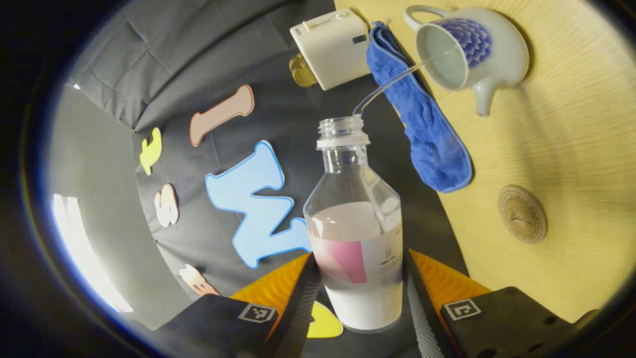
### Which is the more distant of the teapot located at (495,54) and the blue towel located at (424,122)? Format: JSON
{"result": "blue towel"}

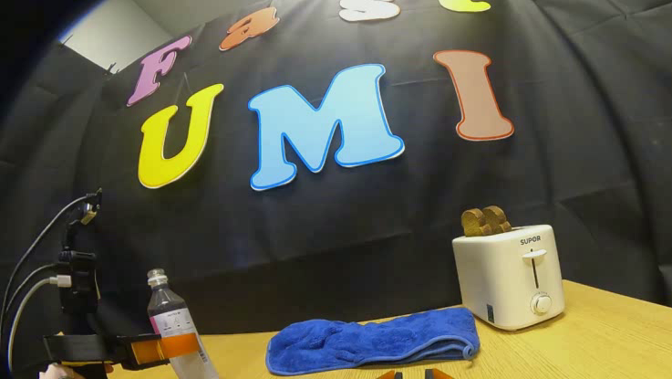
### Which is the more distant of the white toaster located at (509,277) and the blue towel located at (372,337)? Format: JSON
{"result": "blue towel"}

